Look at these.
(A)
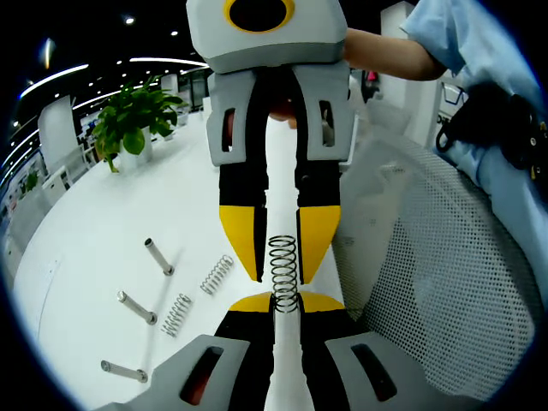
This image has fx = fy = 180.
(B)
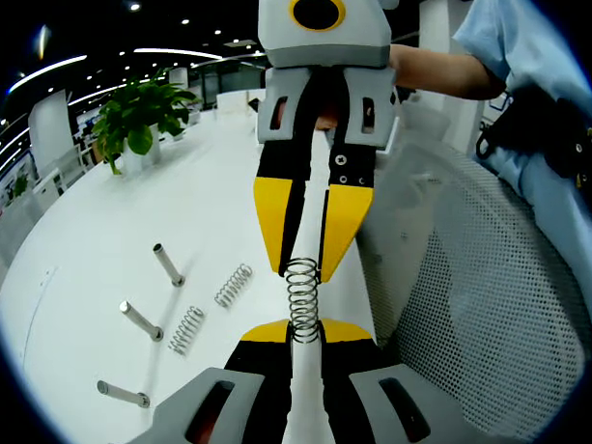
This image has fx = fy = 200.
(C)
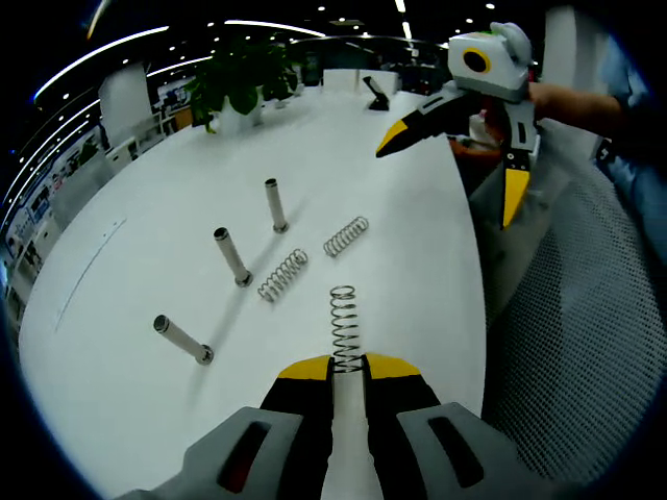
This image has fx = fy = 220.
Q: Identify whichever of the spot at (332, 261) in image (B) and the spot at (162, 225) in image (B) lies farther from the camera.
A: spot at (162, 225) in image (B)
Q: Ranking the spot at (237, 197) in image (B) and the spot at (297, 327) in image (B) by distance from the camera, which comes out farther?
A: spot at (237, 197) in image (B)
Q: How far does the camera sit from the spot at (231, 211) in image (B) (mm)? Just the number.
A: 318
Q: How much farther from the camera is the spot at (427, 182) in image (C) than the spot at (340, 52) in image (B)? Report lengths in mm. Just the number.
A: 219
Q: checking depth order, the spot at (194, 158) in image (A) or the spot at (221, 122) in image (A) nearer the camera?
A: spot at (221, 122) in image (A)
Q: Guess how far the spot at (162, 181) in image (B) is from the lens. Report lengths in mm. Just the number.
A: 416
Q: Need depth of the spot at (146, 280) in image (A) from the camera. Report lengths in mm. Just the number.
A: 181
